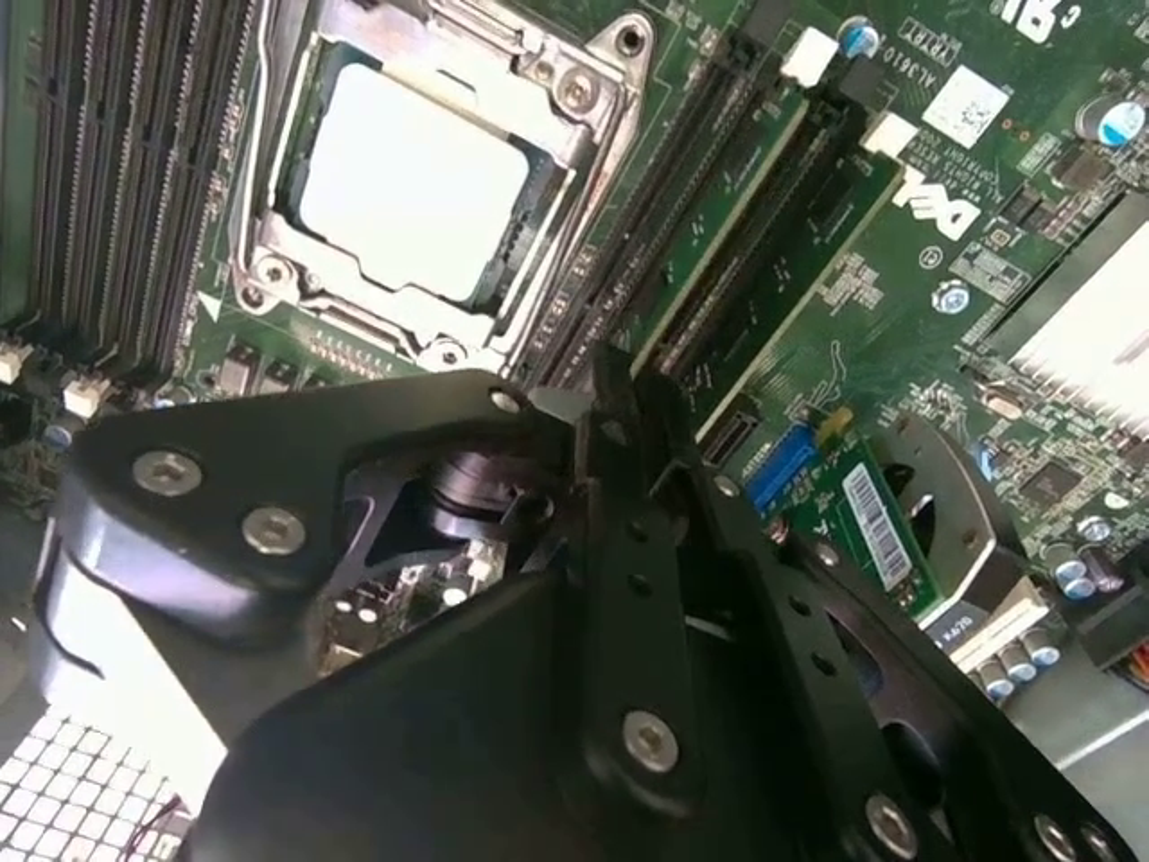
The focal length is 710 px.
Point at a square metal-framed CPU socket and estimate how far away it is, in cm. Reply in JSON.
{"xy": [453, 142], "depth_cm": 14.9}
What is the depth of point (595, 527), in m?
0.09
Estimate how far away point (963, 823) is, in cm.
8.4
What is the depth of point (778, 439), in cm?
19.1
